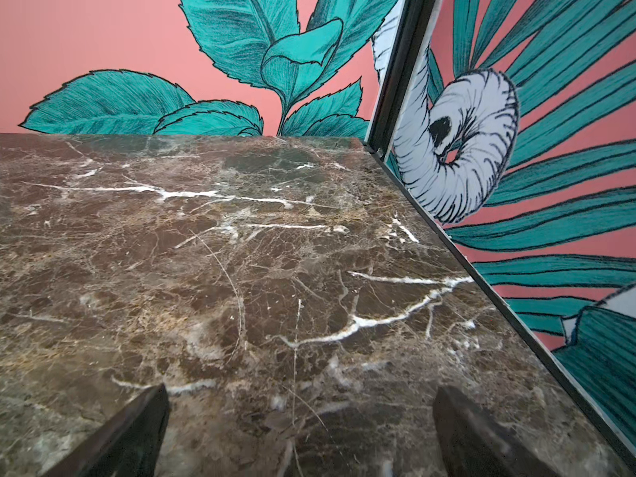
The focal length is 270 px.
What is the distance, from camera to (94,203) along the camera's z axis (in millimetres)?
246

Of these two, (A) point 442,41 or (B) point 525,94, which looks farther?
(A) point 442,41

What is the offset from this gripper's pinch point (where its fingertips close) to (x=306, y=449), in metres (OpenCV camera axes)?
(0.000, 0.053, 0.047)

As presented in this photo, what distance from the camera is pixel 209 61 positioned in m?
0.362

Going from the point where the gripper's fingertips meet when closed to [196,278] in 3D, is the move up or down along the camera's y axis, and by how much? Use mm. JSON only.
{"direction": "up", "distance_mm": 22}

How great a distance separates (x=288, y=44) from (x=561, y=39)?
29.9 centimetres

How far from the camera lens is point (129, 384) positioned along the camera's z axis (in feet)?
0.479

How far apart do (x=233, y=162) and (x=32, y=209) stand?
20.1 cm

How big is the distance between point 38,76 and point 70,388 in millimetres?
387

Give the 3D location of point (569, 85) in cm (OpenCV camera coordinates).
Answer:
(21.6, -12.3, 25.0)

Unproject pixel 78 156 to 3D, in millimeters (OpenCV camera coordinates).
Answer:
(-286, -91, 298)

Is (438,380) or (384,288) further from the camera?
(384,288)

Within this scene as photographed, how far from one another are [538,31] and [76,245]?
1.489 ft

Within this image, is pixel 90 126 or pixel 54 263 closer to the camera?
pixel 54 263

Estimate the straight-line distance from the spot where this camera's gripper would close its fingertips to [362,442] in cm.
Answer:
8.1

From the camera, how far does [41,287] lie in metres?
0.177

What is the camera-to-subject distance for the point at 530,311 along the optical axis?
287mm

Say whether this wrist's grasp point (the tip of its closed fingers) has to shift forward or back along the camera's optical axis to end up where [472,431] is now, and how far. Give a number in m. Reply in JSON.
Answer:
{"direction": "back", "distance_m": 0.018}

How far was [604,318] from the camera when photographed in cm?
23.6

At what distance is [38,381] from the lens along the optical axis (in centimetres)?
13.9

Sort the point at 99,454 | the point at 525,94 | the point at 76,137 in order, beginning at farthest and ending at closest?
the point at 76,137 → the point at 525,94 → the point at 99,454

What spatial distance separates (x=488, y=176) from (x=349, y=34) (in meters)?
0.269

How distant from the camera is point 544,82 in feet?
0.879

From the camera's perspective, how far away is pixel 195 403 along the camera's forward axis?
0.478 ft

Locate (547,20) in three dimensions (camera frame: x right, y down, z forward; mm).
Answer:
(208, -186, 265)

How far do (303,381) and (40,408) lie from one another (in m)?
0.144

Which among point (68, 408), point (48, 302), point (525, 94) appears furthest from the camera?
point (525, 94)
